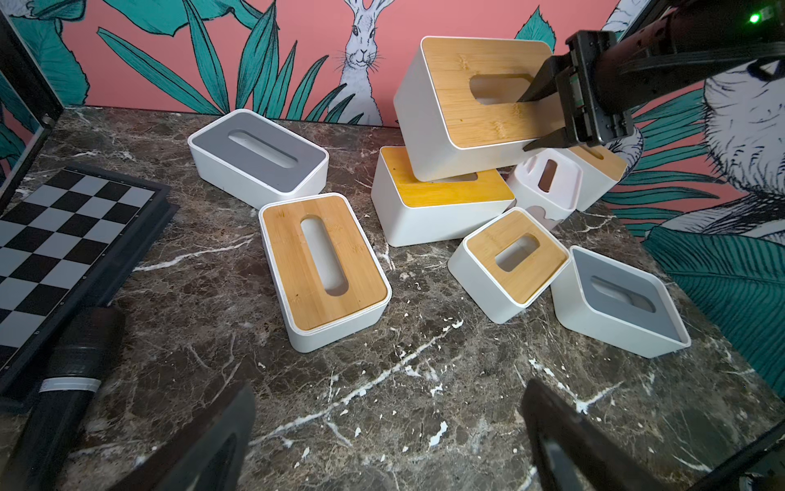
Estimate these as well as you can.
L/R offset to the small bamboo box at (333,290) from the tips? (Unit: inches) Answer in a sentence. The left/right displacement of the small bamboo box at (333,290) relative to the tool tip is 2.4 inches left.
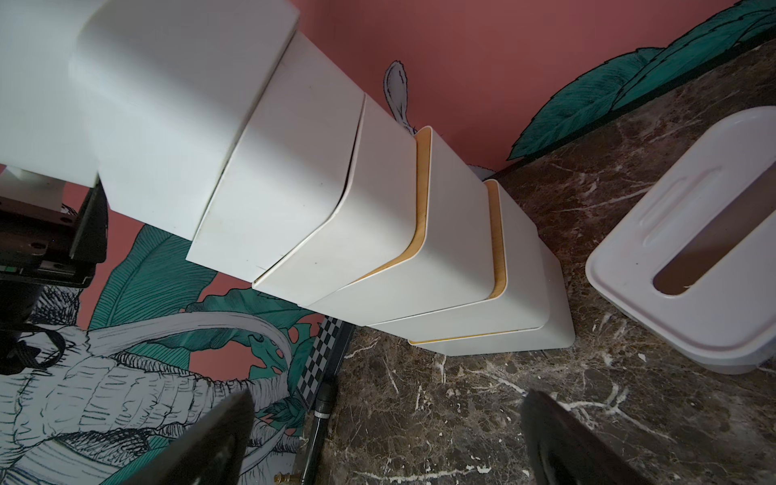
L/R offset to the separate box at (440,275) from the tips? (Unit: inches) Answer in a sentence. The left/right displacement of the separate box at (440,275) relative to the tool tip is 1.7 inches right.
